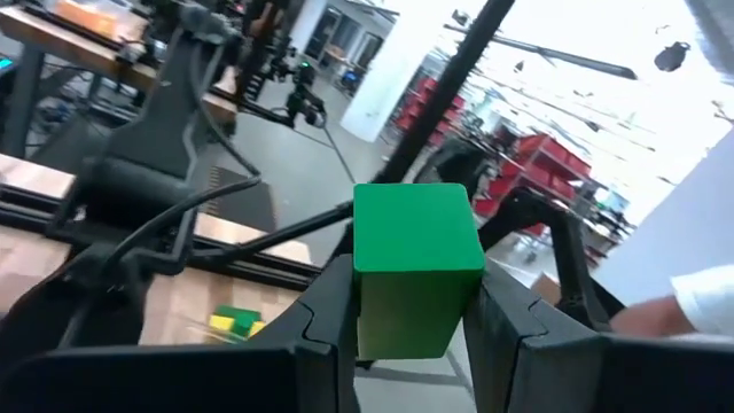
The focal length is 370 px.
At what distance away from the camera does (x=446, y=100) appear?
24.32 inches

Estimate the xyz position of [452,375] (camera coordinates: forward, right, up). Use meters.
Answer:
(2.112, 0.473, -0.947)

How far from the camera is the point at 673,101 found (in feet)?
12.160

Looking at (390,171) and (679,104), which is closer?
(390,171)

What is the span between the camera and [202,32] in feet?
1.132

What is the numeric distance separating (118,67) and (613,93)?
4.632 m

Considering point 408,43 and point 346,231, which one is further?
point 408,43

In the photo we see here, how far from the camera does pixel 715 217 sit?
9.176ft

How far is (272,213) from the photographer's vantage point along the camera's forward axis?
105.11 inches

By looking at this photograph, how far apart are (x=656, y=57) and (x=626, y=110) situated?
568 mm

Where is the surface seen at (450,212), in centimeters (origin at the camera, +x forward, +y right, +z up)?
(9.7, 2.1, -0.1)

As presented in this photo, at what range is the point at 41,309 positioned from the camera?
18.4cm

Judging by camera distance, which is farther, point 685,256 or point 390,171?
point 685,256

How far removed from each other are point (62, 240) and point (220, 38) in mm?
230

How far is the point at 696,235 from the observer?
284.8 centimetres

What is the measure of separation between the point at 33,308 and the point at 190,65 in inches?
8.96

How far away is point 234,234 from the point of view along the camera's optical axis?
0.797 metres

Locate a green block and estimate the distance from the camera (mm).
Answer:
(415,270), 87 mm
